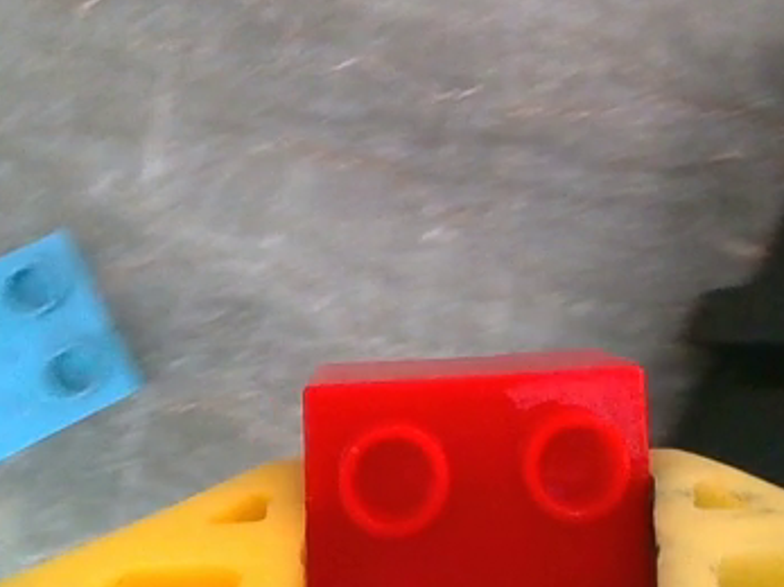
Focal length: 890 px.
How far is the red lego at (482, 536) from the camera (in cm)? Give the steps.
True span: about 2.9 cm
Opposite edges: (305, 539), (651, 534)
Apparent span = sqrt((651 - 305)^2 + (539 - 534)^2) = 346 px
Distance from the camera = focal length * true span / apparent span = 890 * 2.9 / 346 = 7.5 cm
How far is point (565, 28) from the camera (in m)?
0.214
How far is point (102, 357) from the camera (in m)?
0.155
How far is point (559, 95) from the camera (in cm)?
21.1
